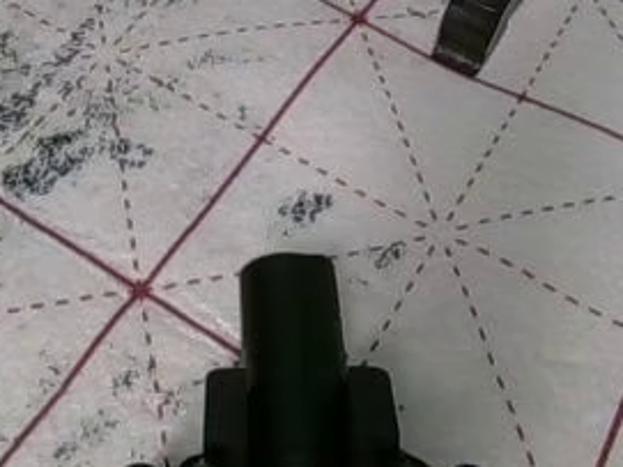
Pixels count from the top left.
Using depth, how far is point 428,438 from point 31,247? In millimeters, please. Just about 97 millimeters.
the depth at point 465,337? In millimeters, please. Estimated at 204 millimeters.
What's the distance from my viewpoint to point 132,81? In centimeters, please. Looks like 23.4 centimeters.
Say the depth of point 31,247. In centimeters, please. Maybe 20.8 centimeters.
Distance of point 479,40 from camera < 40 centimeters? Yes
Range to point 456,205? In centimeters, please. Somewhere near 22.1 centimeters.
